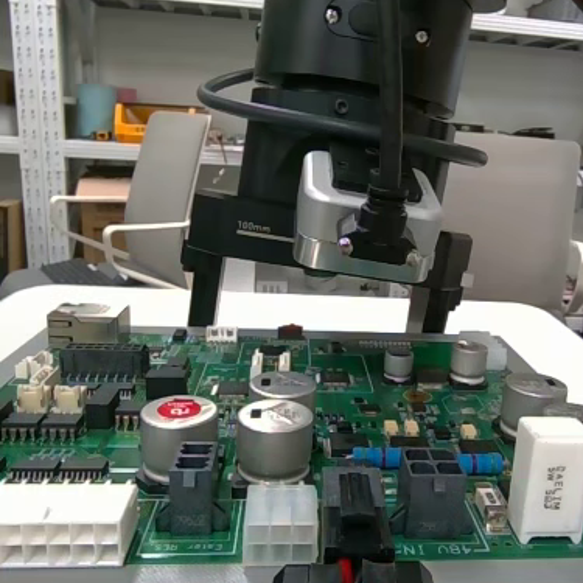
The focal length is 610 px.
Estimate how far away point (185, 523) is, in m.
0.13
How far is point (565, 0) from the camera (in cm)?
241.7
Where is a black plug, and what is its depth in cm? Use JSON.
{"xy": [355, 520], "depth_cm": 11.1}
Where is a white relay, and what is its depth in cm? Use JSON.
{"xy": [552, 474], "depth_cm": 13.0}
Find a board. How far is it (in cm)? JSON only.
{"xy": [94, 409], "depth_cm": 17.0}
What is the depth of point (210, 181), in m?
2.45
